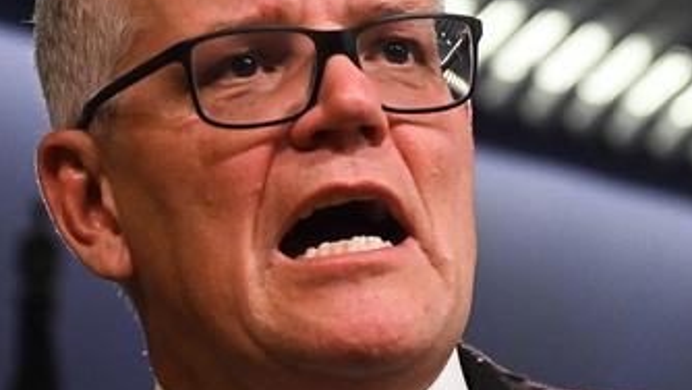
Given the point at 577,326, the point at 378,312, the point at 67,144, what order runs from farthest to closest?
the point at 577,326 > the point at 67,144 > the point at 378,312

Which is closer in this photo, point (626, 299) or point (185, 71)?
point (185, 71)

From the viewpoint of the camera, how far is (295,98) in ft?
7.73

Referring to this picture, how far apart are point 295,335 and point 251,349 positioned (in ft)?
0.26

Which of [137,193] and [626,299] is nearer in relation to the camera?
[137,193]

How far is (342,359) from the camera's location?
2227 millimetres

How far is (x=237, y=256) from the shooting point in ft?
7.66

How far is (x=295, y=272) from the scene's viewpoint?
7.47 feet

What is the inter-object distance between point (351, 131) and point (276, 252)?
0.48ft

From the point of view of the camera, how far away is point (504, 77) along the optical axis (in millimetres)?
5887

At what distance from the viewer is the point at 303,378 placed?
7.54 ft

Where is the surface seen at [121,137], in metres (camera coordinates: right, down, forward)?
(-0.26, -0.06, 2.52)

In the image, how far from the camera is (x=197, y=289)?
2383 mm

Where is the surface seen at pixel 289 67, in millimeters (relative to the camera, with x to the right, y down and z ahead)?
(-61, -137, 2391)

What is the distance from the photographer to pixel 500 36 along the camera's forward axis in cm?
568

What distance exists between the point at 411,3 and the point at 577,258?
4.05 meters

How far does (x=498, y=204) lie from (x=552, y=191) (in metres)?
0.16

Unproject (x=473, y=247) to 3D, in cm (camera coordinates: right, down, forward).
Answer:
(14, 6, 239)

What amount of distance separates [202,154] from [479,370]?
1.34ft

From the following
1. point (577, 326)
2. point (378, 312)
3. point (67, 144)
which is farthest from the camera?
point (577, 326)

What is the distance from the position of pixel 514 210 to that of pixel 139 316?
12.6 ft

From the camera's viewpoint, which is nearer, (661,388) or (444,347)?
(444,347)

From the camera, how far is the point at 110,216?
8.51ft
